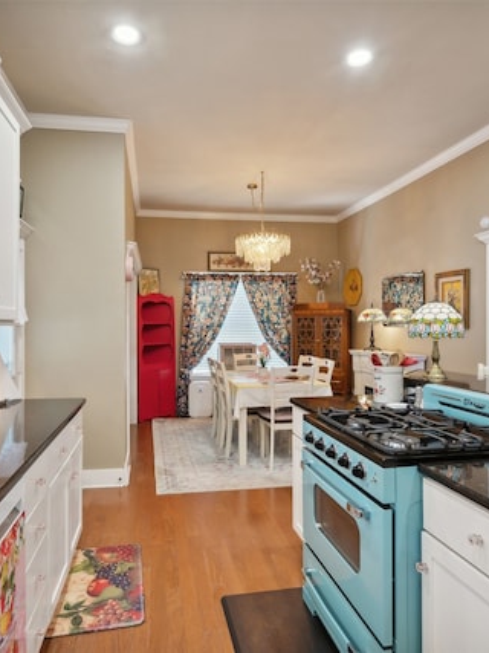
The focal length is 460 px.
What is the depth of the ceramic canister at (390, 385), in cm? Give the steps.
Endpoints: (386, 366), (386, 405)
Real size ≈ 19.7 cm
Size in pixels = 405 − 366 = 39 px
Depth = focal length × real size / size in pixels = 460 × 19.7 / 39 = 232.4 cm
